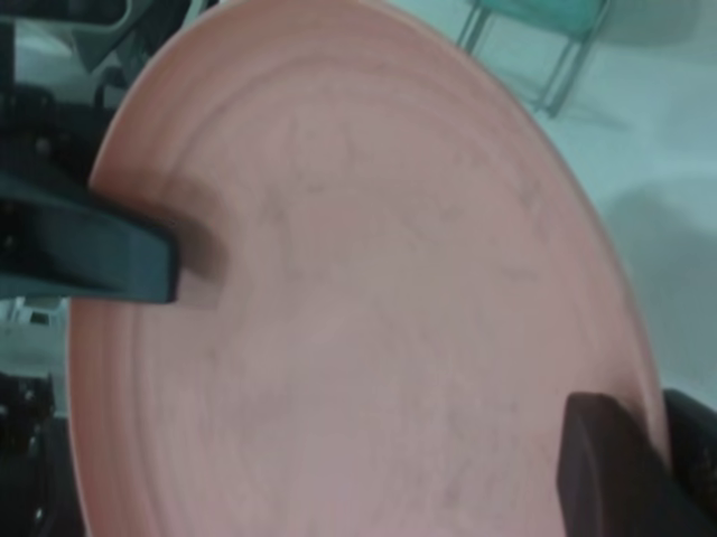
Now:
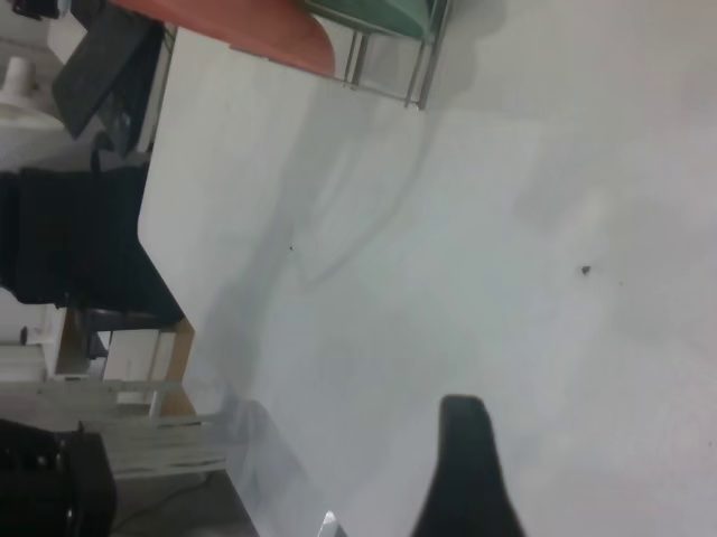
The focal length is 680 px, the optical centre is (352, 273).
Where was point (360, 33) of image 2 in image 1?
[478, 16]
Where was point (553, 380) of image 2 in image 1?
hidden
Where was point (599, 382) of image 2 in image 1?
out of view
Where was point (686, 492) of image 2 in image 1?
out of view
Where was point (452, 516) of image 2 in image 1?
on the gripper
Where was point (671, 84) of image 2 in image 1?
out of view
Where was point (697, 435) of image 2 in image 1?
out of view
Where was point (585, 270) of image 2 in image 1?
out of view
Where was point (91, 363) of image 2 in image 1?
[62, 301]
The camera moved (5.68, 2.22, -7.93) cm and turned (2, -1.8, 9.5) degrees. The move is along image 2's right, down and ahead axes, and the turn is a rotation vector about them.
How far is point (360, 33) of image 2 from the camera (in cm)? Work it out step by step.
Match in image 1: (478, 16)
Lens distortion: small
Corrected for the turn = (478, 16) rotated by (-2, 1.8, -9.5) degrees = (456, 23)
Shift in x = 456 - 360 = 96 px
Pixels from centre = 456 - 352 = 104 px
Depth = (focal length × move right - pixels from centre × move ahead) / shift = (680 × 5.68 - 104 × (-7.93)) / 96 = (3862.4 - (-824.72)) / 96 = 4687.12 / 96 = 48.8 cm
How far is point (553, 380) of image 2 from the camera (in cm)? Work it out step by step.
Match in image 1: hidden, so can't triangulate
Estimated depth ≈ 32.7 cm
